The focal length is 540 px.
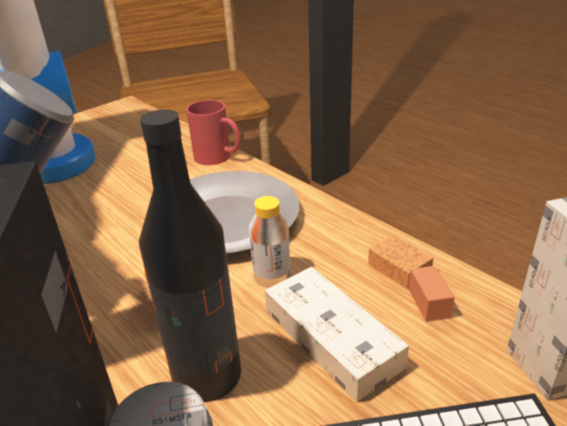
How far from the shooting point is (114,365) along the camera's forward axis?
23.62 inches

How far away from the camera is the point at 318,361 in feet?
1.926

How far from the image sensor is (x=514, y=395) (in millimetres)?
547

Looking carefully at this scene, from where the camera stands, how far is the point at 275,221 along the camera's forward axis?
652 mm

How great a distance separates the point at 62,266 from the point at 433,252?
0.523 m

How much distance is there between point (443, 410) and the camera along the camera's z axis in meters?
0.520

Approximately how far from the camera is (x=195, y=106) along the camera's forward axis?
38.49 inches

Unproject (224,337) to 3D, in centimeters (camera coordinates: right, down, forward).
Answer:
(-5.8, 12.1, 52.1)

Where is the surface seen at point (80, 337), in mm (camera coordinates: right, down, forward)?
(-144, 88, 379)

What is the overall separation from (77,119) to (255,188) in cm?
53.9

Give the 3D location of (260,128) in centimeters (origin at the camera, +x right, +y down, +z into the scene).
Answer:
(-7.3, -26.5, 167.5)

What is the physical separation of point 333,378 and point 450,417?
0.401ft

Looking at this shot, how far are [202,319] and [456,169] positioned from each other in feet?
6.198

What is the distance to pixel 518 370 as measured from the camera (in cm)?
57.2

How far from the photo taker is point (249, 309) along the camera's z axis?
665mm

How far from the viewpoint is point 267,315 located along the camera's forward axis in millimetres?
655

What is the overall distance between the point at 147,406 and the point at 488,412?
0.317 m
